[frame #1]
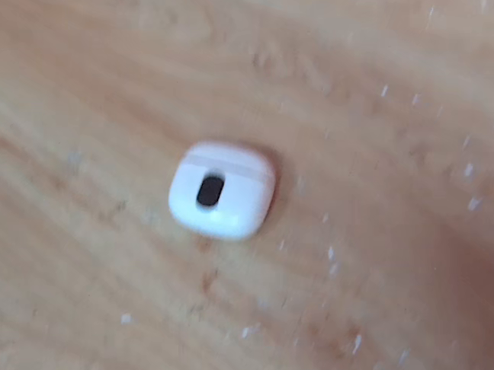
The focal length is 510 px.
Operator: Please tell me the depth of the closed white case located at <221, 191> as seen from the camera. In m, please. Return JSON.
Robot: {"value_m": 0.261}
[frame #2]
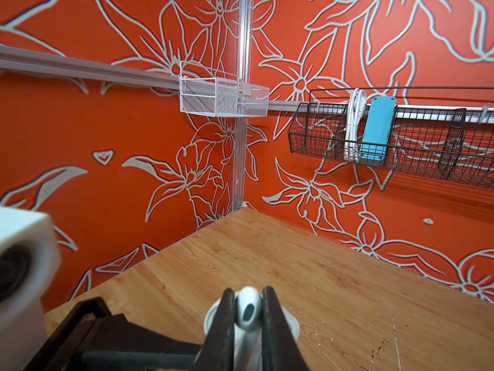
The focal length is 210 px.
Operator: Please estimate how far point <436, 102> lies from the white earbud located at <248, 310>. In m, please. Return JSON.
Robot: {"value_m": 0.640}
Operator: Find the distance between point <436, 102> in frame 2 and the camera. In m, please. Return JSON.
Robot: {"value_m": 0.481}
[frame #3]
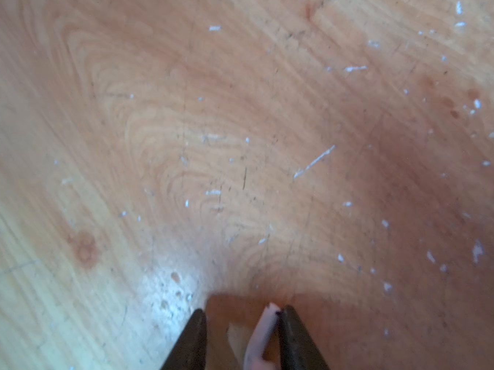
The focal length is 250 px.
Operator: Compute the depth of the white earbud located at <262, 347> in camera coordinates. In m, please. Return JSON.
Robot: {"value_m": 0.097}
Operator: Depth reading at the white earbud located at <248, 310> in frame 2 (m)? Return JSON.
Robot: {"value_m": 0.086}
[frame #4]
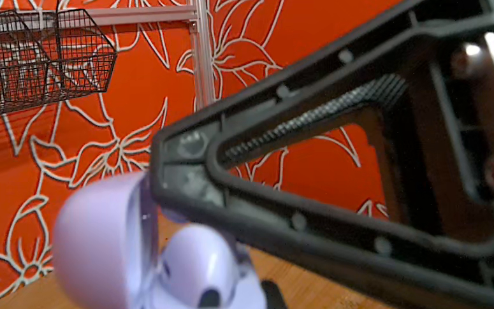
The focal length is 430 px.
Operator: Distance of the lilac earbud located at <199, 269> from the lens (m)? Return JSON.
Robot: {"value_m": 0.075}
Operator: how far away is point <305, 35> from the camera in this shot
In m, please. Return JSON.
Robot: {"value_m": 0.868}
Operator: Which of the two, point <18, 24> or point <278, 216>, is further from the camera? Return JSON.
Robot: {"value": "point <18, 24>"}
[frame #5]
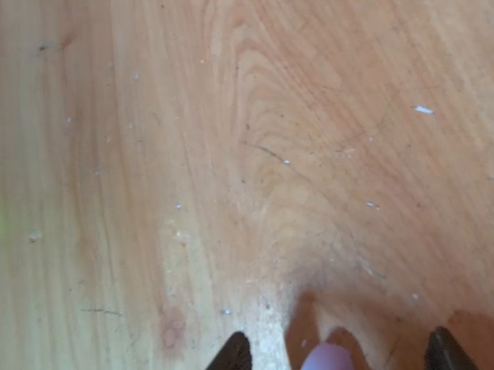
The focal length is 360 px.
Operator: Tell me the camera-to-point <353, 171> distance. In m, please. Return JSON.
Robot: {"value_m": 0.112}
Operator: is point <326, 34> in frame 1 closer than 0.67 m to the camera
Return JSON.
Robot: {"value": true}
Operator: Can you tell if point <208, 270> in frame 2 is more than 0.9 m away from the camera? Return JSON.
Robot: {"value": false}
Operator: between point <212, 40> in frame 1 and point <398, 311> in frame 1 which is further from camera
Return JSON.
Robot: {"value": "point <212, 40> in frame 1"}
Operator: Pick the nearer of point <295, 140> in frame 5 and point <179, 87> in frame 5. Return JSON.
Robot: {"value": "point <295, 140> in frame 5"}
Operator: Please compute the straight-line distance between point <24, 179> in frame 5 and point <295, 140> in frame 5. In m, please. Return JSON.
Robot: {"value_m": 0.127}
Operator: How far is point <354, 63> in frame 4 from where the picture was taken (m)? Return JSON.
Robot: {"value_m": 0.093}
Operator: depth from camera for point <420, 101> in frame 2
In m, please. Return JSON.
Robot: {"value_m": 0.497}
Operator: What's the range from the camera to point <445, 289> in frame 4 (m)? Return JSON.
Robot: {"value_m": 0.082}
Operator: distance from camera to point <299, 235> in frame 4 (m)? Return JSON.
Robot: {"value_m": 0.089}
